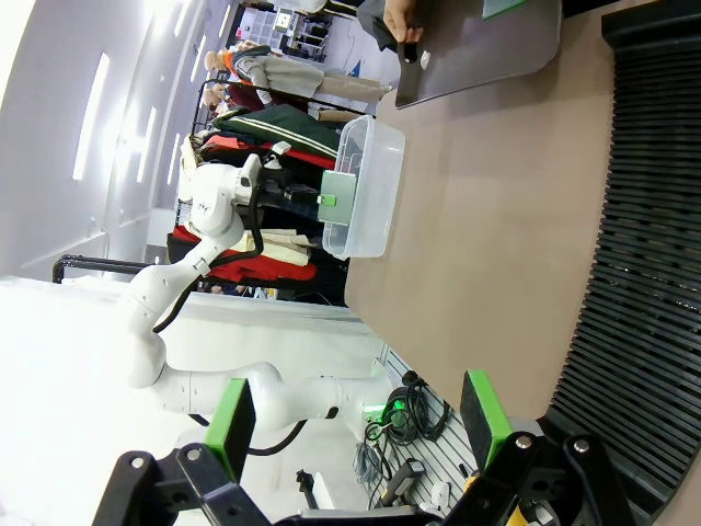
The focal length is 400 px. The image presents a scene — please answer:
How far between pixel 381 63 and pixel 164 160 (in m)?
3.917

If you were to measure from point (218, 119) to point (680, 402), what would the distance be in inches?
78.32

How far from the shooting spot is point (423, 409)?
2.929 ft

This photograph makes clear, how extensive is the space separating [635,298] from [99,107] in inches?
143.87

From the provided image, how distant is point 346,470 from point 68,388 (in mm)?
1542

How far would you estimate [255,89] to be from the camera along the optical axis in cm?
275.8

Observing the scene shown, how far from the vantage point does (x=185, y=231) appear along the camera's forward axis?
6.074 ft

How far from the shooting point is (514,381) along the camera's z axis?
1.504ft

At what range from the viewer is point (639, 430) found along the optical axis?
26.8 cm

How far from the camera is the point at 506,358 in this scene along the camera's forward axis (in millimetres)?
481

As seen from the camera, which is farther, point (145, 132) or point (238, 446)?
point (145, 132)

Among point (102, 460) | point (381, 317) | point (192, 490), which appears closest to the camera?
point (192, 490)

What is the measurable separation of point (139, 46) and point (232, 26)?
3557mm

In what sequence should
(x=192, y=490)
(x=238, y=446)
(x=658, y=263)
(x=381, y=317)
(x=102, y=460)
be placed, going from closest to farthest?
(x=192, y=490) < (x=238, y=446) < (x=658, y=263) < (x=381, y=317) < (x=102, y=460)

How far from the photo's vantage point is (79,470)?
1.744m

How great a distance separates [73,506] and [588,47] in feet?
10.119

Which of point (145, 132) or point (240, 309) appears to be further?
point (145, 132)

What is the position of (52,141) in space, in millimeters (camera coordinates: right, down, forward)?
(-2021, -881, 2030)

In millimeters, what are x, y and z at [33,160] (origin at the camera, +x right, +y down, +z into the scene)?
(-1981, -697, 1830)

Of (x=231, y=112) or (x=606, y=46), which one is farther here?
(x=231, y=112)

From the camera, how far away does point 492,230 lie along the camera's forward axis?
54.7 cm

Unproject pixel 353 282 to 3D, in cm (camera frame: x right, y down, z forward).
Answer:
(0.6, 2.7, 106.6)

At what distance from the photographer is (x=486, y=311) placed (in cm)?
53.4
